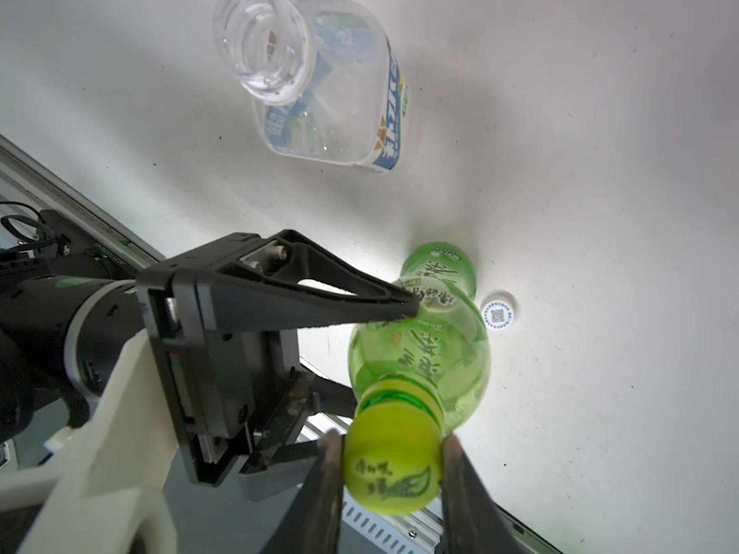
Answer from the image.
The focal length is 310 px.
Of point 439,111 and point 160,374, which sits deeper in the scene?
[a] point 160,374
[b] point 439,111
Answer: [b]
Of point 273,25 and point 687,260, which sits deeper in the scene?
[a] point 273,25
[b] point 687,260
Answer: [b]
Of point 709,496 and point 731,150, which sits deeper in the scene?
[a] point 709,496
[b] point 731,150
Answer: [a]
